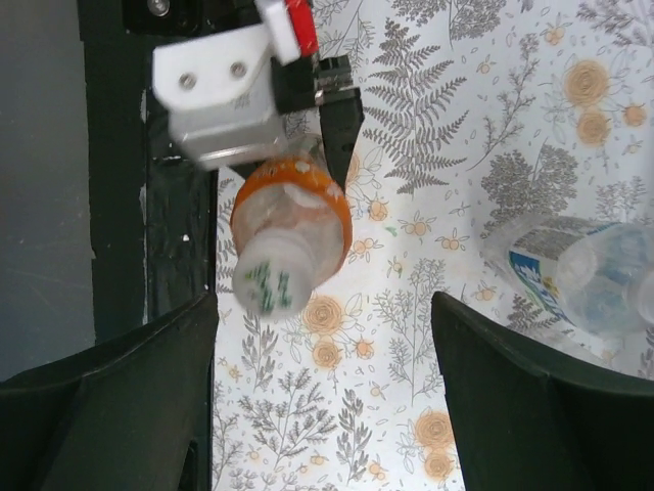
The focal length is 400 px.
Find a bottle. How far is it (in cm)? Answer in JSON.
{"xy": [587, 268], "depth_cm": 24.1}
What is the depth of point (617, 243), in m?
0.238
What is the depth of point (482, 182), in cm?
37.9
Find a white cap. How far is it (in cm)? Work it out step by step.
Position in the image: (276, 270)
Endpoints: (261, 316), (290, 230)
Span in the image = sqrt((290 - 261)^2 + (316 - 230)^2) = 91 px
Actual span: about 3.5 cm
Depth = focal length * actual span / span in the image = 400 * 3.5 / 91 = 15.4 cm
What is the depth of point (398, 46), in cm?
36.2
